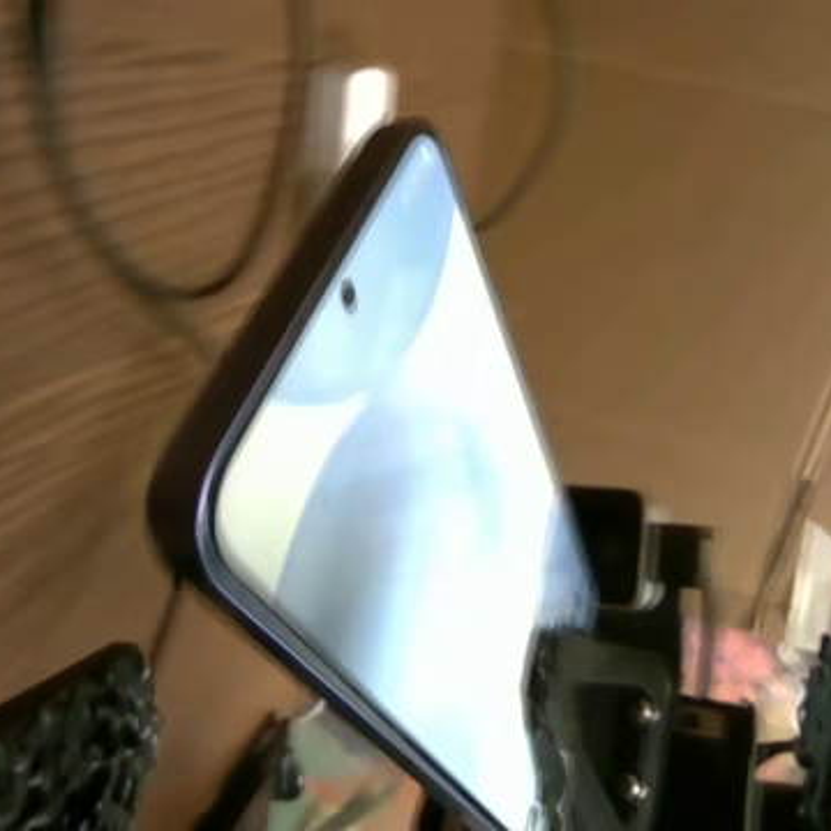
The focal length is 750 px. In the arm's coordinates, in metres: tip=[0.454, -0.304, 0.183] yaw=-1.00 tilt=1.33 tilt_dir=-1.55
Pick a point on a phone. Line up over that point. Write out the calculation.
Phone: at (363, 522)
Spot straight below the gripper: (359, 643)
Offset right in the image ≈ 0.013 m
Offset up in the image ≈ 0.007 m
Image right, in the arm's axes = (cos(yaw), sin(yaw)) = (cos(-1.00), sin(-1.00)) = (0.540, -0.841)
Image up, in the arm's axes = (-sin(yaw), cos(yaw)) = (0.841, 0.540)
Move = offset right × image right + offset up × image up = 0.013 × (0.540, -0.841) + 0.007 × (0.841, 0.540) = (0.013, -0.007) m
Goal = tip + move = (0.454, -0.304) + (0.013, -0.007) = (0.467, -0.311) m
Length of the move = √(0.013² + (-0.007)²) = 0.015 m
Lined up to begin with (within 0.02 m)? 0.015 < 0.02, so yes
